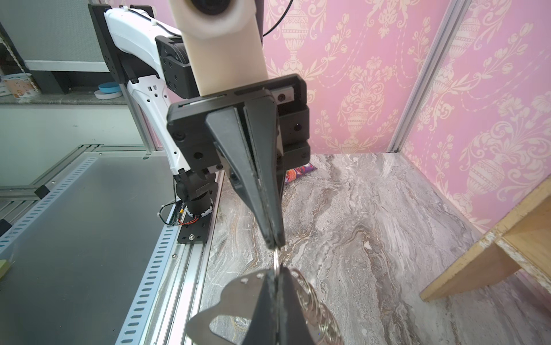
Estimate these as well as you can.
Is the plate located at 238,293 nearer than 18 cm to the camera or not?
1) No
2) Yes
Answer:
1)
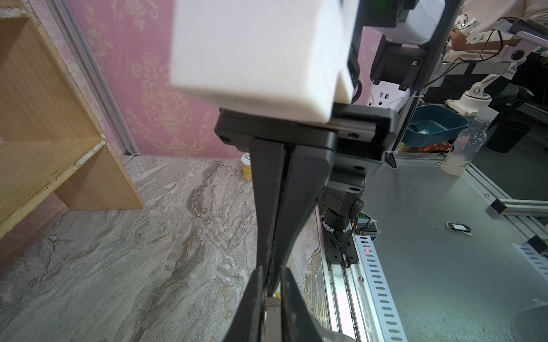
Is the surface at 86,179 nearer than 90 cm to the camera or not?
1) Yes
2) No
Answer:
1)
